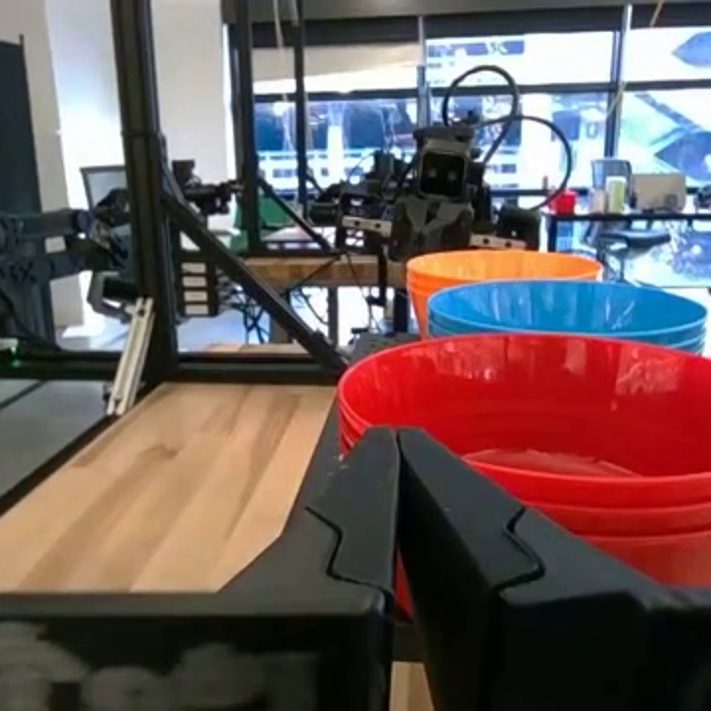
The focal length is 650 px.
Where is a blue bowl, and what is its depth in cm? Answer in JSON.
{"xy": [607, 309], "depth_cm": 31.2}
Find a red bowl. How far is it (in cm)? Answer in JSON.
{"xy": [662, 427], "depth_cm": 20.7}
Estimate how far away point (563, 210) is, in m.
4.480
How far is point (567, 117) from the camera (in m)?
4.829
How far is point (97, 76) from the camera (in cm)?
382.5
